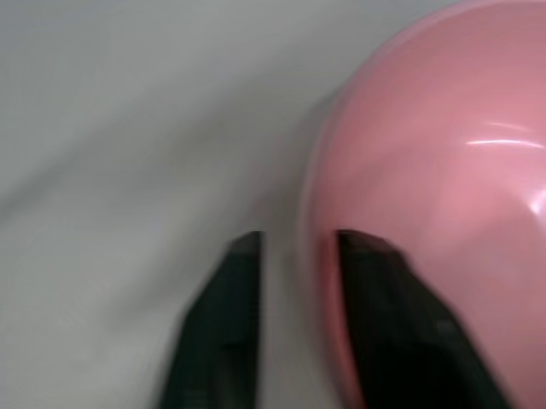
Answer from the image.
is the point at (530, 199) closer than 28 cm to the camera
yes
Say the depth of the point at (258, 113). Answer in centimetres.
Its depth is about 13.3 cm.
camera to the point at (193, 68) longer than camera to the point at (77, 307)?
yes
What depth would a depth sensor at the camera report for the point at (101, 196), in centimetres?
Its depth is about 11.7 cm.
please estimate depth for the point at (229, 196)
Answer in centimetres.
The point at (229, 196) sits about 12.3 cm away.
